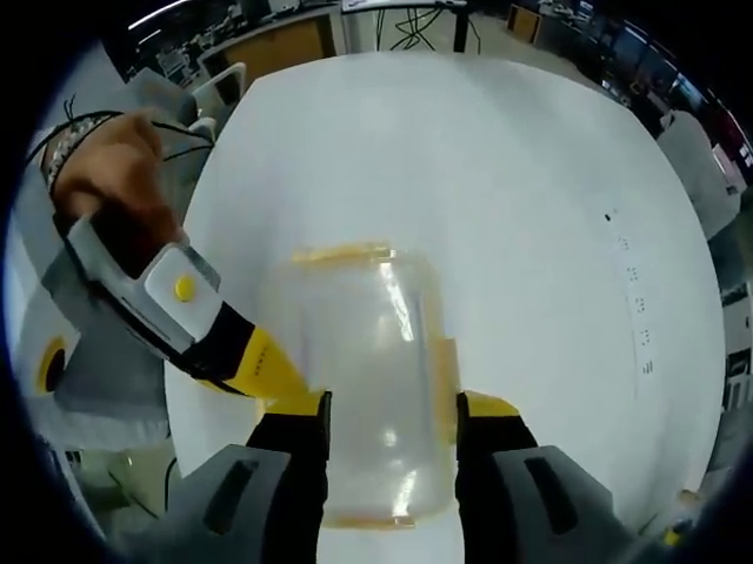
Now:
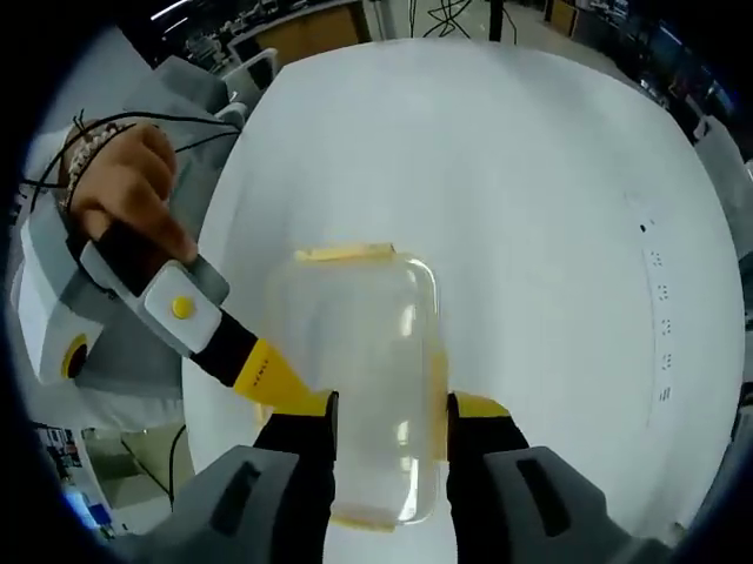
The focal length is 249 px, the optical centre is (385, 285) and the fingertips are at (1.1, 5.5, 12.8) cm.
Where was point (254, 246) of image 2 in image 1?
[235, 254]
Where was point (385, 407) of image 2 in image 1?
[382, 406]
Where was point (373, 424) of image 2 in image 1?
[368, 425]
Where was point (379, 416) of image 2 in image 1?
[375, 416]
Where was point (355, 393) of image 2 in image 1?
[350, 392]
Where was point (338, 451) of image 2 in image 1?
[330, 451]
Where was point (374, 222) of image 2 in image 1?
[353, 225]
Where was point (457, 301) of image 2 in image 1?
[448, 298]
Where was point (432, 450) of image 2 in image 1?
[437, 449]
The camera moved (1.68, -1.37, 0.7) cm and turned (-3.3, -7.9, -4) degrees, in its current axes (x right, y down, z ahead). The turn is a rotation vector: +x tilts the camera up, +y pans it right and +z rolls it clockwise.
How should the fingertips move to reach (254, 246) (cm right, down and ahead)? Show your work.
In image 1: (235, 254)
Lens distortion: too large to triangulate
Depth by eye: about 24.6 cm
Right of the camera: about -14.5 cm
Down from the camera: about -4.4 cm
Offset = (right, down, depth) - fingertips = (-14.5, -4.4, 24.6) - (1.1, 5.5, 12.8) = (-15.6, -9.9, 11.8) cm
If I closed now, would that point be between the fingertips? no
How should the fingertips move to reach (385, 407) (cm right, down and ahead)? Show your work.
In image 1: (382, 406)
Lens distortion: small
With the camera's turn undone = (382, 406) rotated by (3.3, 7.9, 4) degrees = (408, 390)
Parallax in x = 408 - 385 = 23 px
Pixels from centre = 408 - 385 = 23 px
Depth = (focal length * move right - pixels from centre * move ahead) / parallax = (249 * 1.68 - 23 * 0.7) / 23 = (418.32 - 16.1) / 23 = 402.22 / 23 = 17.5 cm
Right of the camera: about 0.0 cm
Down from the camera: about 9.3 cm
Offset = (right, down, depth) - fingertips = (0.0, 9.3, 17.5) - (1.1, 5.5, 12.8) = (-1.1, 3.8, 4.7) cm
If I closed now, would that point be between the fingertips? no
